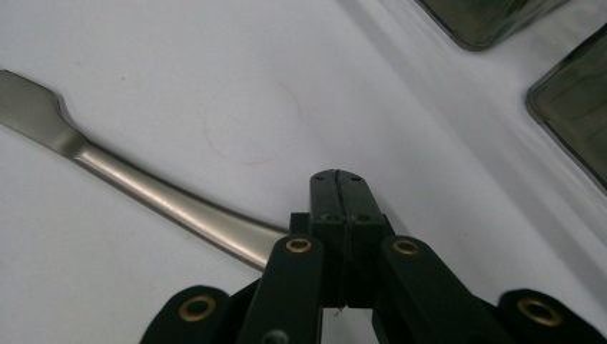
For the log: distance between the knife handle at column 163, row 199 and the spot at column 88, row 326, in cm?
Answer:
About 4.8 centimeters
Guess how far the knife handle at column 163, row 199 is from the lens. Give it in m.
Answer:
About 0.112 meters
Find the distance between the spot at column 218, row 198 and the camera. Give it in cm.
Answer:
About 11.6 centimeters
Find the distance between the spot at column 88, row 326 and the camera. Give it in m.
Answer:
About 0.104 meters
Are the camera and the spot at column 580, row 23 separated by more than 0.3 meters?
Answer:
No
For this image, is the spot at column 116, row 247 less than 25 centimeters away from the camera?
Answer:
Yes
